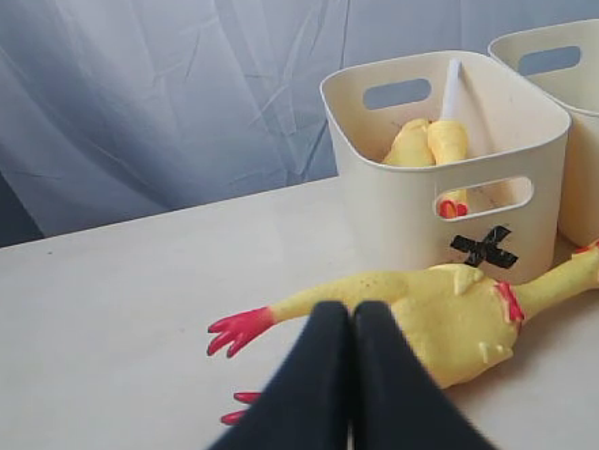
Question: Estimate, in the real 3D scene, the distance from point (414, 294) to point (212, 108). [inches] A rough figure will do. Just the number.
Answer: 20

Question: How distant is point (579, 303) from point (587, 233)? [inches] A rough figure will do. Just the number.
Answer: 3

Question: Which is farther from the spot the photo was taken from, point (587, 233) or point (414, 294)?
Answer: point (587, 233)

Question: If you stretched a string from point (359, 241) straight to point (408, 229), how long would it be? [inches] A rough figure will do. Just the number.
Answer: 5

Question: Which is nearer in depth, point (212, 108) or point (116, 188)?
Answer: point (212, 108)

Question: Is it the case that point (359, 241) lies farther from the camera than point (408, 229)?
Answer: Yes.

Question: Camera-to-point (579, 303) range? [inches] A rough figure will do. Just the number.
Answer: 22

